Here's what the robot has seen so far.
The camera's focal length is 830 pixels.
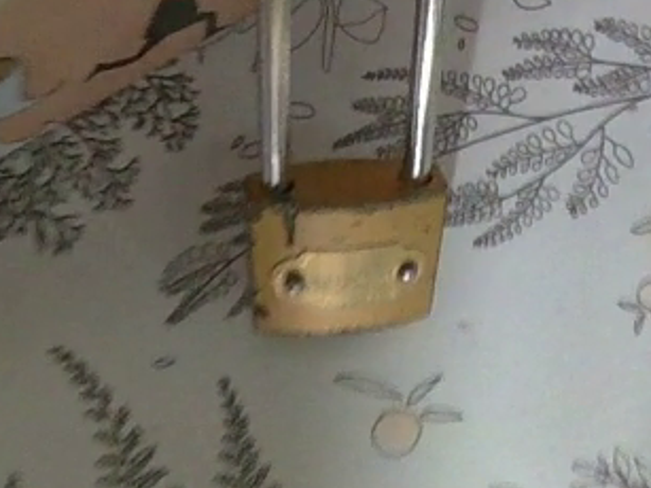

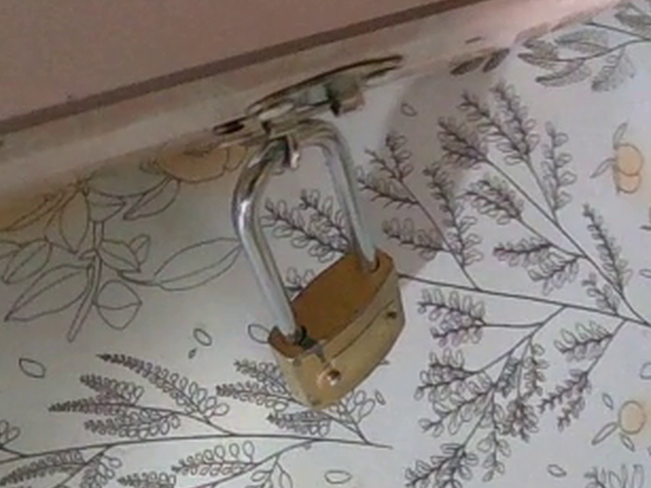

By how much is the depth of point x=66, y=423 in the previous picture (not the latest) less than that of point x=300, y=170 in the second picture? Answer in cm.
5.1
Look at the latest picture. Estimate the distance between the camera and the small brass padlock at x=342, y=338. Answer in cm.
16.3
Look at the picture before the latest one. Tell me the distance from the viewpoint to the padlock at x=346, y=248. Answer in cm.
12.2
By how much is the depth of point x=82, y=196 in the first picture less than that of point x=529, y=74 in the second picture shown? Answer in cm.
7.3
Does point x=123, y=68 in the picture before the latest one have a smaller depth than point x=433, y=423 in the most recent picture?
Yep
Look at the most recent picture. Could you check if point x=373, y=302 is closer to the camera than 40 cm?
Yep
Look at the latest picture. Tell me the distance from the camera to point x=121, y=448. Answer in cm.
16.8
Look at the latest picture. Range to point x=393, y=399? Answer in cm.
19.3
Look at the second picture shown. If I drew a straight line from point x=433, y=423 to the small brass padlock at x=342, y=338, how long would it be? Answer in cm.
4.7
